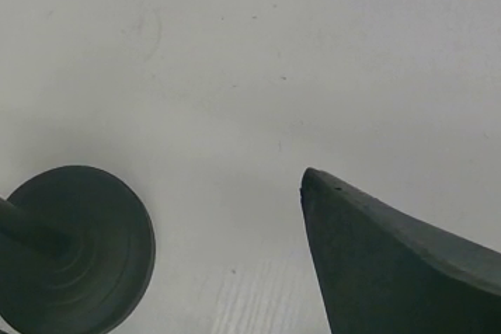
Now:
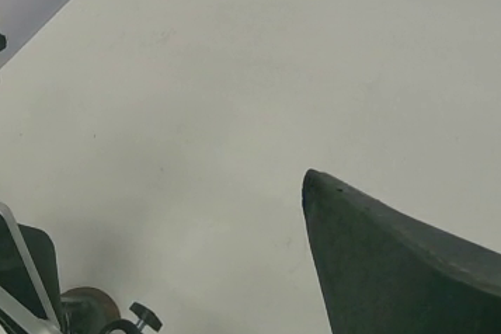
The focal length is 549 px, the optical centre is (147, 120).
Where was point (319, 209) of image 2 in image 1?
on the gripper
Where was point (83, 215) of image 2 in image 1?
out of view
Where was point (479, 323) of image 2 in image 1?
on the gripper
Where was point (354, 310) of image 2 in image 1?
on the gripper
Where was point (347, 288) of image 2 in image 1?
on the gripper
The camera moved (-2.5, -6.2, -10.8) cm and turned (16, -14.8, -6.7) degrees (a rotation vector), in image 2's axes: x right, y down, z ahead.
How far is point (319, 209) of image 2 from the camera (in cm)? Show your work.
In image 1: it moves with the camera, so can't triangulate
Estimated depth ≈ 13.6 cm
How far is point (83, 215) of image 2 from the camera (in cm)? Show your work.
In image 1: out of view, so can't triangulate
Estimated depth ≈ 62.8 cm
